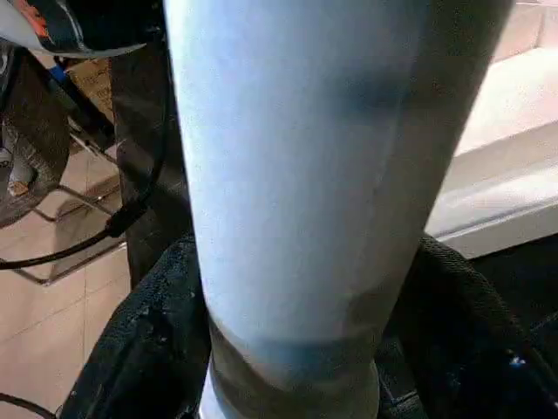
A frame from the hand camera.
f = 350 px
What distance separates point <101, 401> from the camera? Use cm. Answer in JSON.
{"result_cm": 5.4}

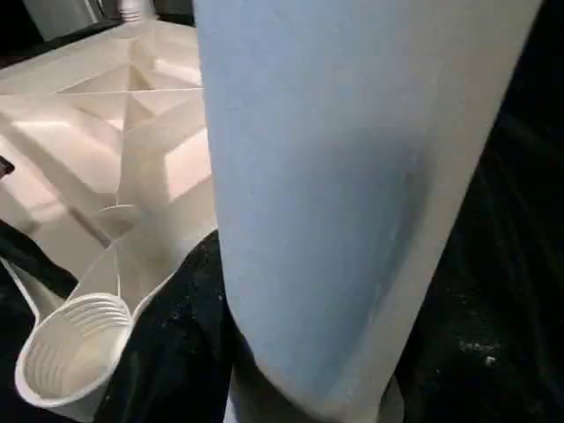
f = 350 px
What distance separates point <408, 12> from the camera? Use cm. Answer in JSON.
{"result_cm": 3.9}

